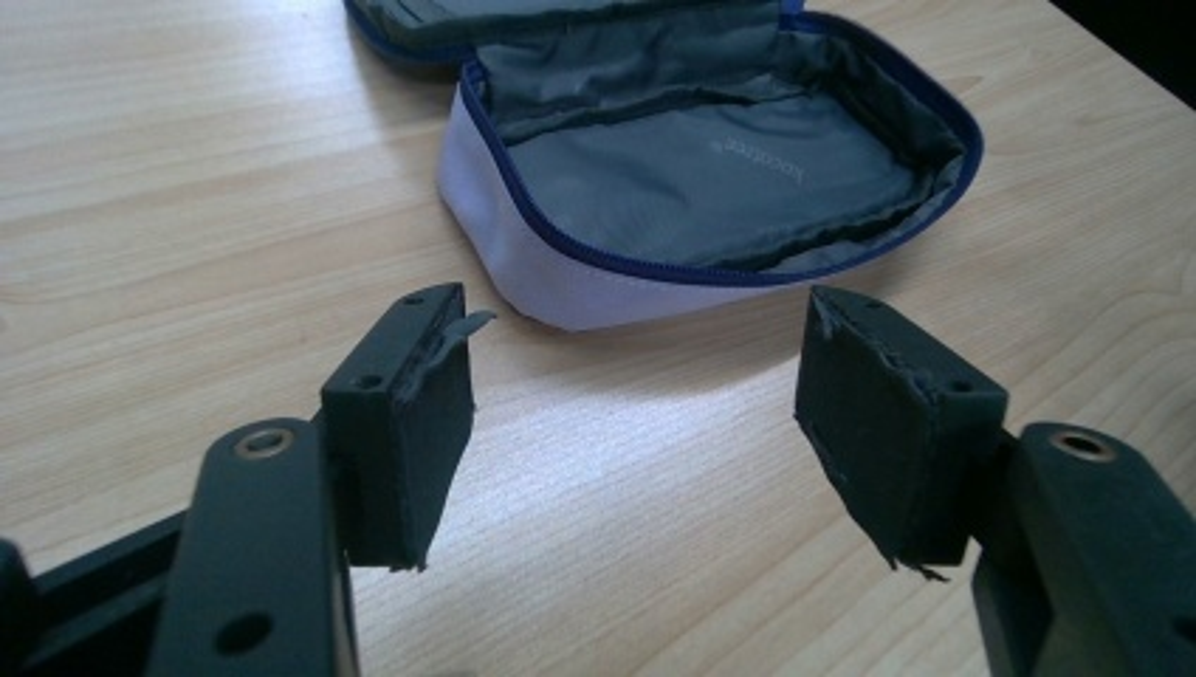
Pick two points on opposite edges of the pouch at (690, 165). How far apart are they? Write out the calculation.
Real span ≈ 21.2 cm
Endpoints: (441, 165), (977, 165)
Span in pixels = 977 − 441 = 536 px
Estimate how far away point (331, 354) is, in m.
0.192
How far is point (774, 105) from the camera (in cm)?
29.9
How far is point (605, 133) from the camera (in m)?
0.260
